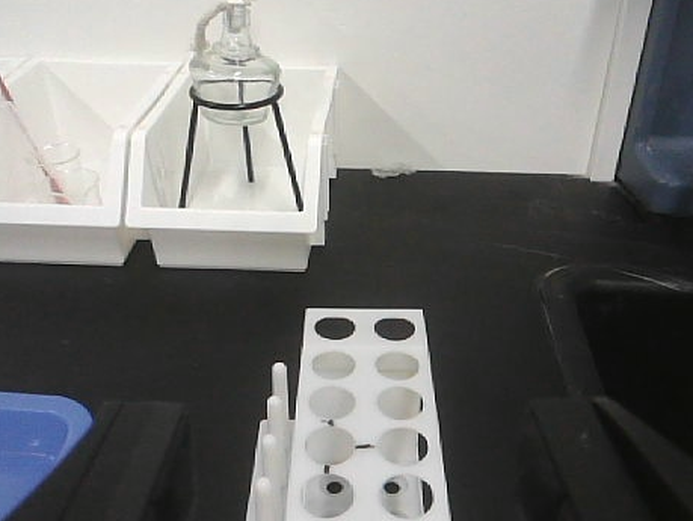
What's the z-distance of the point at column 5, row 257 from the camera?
65 centimetres.
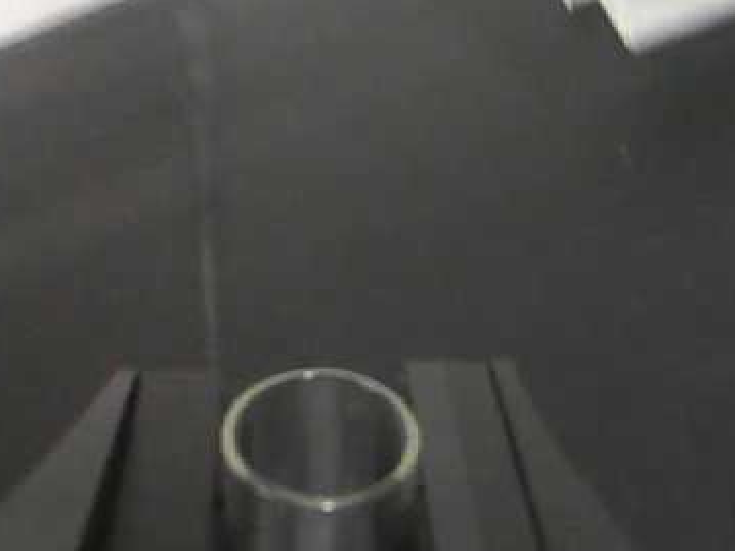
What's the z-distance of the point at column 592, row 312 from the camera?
32 centimetres.
